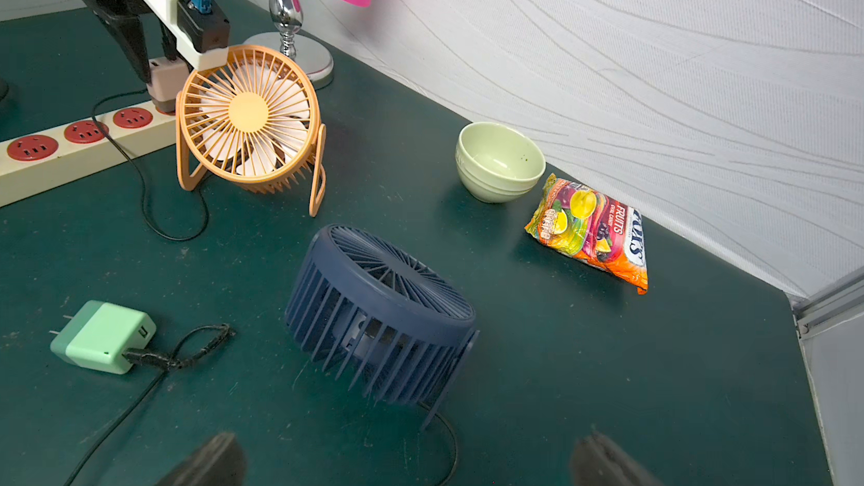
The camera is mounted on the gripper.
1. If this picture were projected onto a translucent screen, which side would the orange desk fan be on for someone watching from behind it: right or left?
right
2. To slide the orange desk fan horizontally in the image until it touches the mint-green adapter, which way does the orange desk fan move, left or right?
left
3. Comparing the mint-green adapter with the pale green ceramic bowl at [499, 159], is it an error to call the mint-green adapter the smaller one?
no
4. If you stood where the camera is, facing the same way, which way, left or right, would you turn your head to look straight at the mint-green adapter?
left
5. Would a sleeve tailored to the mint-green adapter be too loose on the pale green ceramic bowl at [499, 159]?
no
